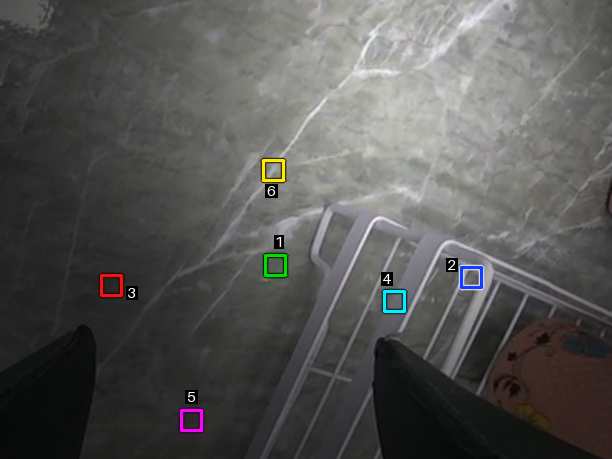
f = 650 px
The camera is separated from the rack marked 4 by 0.283 meters.
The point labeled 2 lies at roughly 0.437 meters from the camera.
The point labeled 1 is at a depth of 0.368 meters.
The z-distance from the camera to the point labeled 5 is 0.366 meters.
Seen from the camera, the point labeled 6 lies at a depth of 0.355 meters.
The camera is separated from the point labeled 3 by 0.328 meters.
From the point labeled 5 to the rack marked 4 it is 0.156 meters.
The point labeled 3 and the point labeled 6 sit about 0.107 meters from each other.
